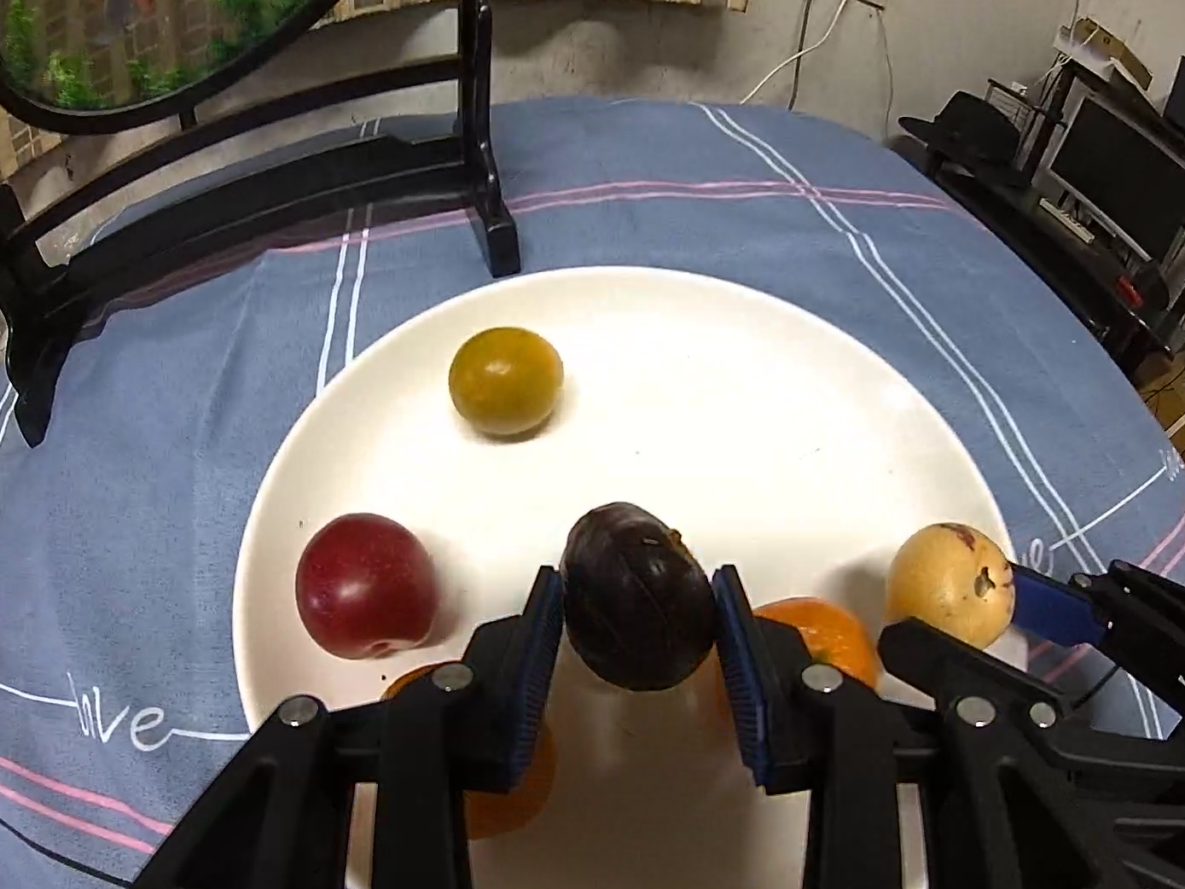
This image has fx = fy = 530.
Flicking between left and right images of a stereo camera here, which would appear to jump more: the dark purple fruit located at (640,608) or the yellow-green fruit located at (505,382)?
the dark purple fruit
To hide the part of the white plate located at (806,433), which half of the photo should you cover, the right or left?
right
